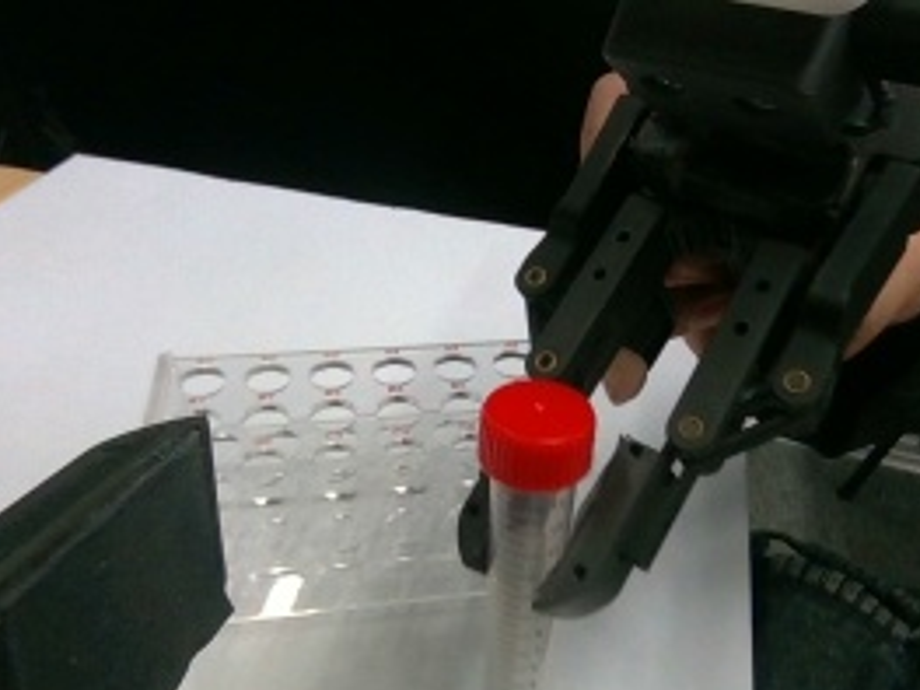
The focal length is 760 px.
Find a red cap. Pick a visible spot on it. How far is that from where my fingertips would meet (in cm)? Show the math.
Where the fingertips would meet: pixel (575, 471), depth: about 11.4 cm
Red cap: pixel (540, 411), depth: about 13.7 cm
Ahead = object depth - fingertip depth = 13.7 - 11.4 = 2.3 cm
Right of the fingertips: about -0.4 cm
Down from the fingertips: about -0.9 cm
Distance = sqrt(ahead^2 + right^2 + down^2) = sqrt(2.3^2 + (-0.4)^2 + (-0.9)^2) = 2.5 cm
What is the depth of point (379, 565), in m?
0.282
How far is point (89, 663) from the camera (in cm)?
6.6
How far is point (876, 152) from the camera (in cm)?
15.3
